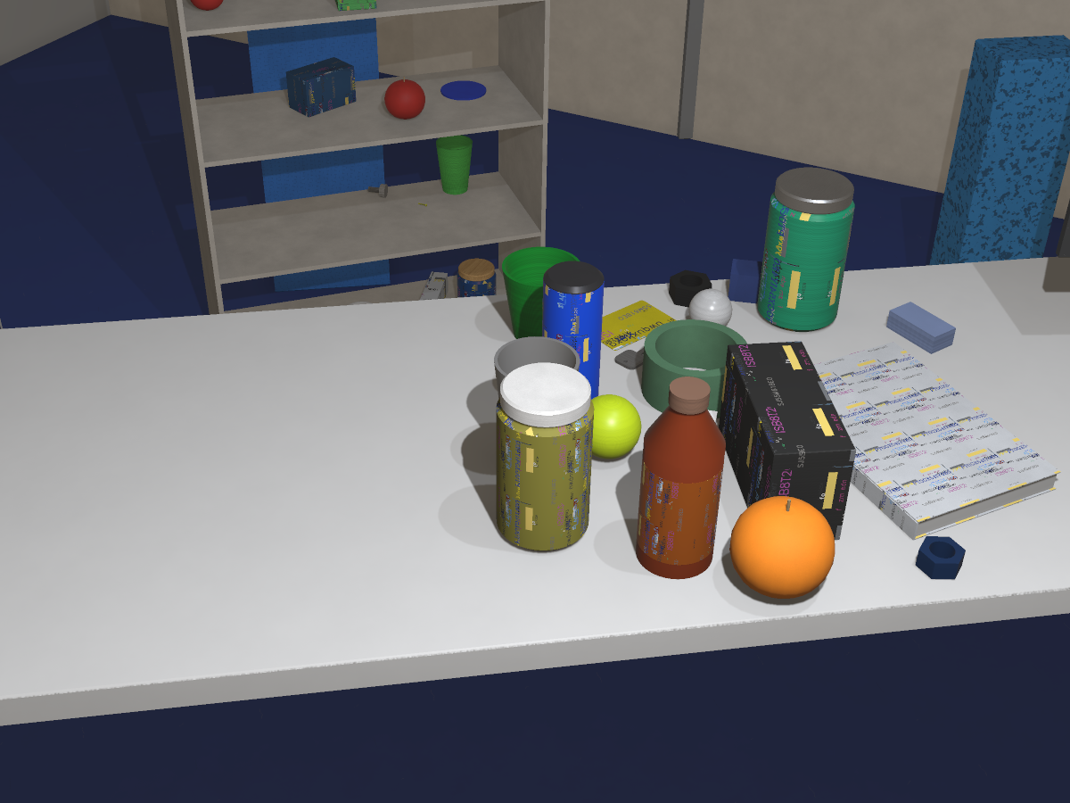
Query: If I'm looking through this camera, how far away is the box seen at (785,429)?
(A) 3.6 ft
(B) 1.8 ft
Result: A
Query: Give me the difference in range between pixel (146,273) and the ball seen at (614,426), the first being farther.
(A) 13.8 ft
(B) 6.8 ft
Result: B
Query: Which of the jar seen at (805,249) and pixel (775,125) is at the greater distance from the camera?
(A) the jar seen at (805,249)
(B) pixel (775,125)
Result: B
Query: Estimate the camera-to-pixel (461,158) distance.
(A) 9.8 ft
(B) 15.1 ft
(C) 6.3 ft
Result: A
